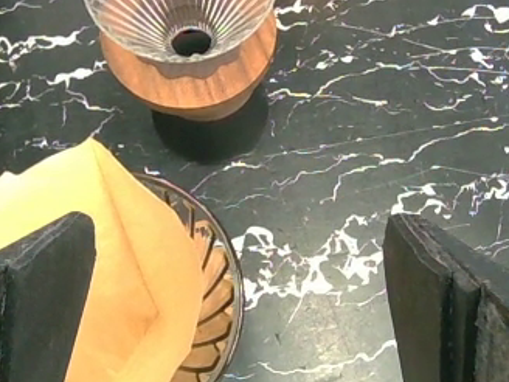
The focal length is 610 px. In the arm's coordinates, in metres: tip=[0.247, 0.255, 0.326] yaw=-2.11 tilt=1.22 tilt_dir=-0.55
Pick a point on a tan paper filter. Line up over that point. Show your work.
Tan paper filter: at (107, 258)
Spot straight below the gripper: (239, 284)
Error right in the image ≈ -0.060 m
Error up in the image ≈ 0.014 m
Image right, in the arm's axes = (cos(yaw), sin(yaw)) = (cos(-2.11), sin(-2.11)) = (-0.513, -0.858)
Image up, in the arm's axes = (-sin(yaw), cos(yaw)) = (0.858, -0.513)
Move = error right × image right + error up × image up = -0.060 × (-0.513, -0.858) + 0.014 × (0.858, -0.513) = (0.043, 0.044) m
Goal = tip + move = (0.247, 0.255) + (0.043, 0.044) = (0.290, 0.299) m
Length of the move = √(0.043² + 0.044²) = 0.062 m
Lined up before moving (within 0.02 m)? 0.062 ≥ 0.02, so no
